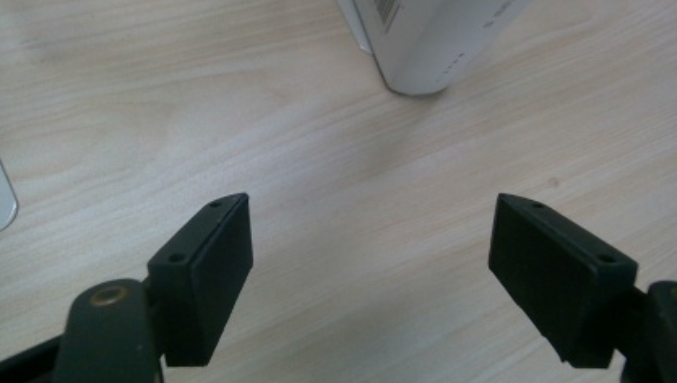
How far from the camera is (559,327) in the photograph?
0.241ft

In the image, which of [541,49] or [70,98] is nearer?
[70,98]

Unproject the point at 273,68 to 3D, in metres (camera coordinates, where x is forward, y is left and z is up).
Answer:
(0.171, 0.032, 0.059)

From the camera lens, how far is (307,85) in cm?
17.2

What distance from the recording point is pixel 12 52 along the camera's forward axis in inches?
5.92

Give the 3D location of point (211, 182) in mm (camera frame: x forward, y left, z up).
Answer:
(156, 56, 4)

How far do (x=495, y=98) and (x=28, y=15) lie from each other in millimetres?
227

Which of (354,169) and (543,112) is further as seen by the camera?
(543,112)

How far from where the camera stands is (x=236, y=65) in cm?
16.8

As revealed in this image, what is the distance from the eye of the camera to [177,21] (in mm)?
167

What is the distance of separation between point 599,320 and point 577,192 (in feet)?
0.485

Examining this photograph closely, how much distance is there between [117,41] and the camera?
0.160 meters

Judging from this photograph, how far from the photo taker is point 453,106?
0.185 m

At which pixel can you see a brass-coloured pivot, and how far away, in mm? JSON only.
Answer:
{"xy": [111, 296], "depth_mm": 63}

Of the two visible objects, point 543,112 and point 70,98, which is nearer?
point 70,98

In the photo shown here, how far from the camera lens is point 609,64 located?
8.30 inches

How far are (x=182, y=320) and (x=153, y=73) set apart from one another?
134 mm

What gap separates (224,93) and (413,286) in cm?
12.6
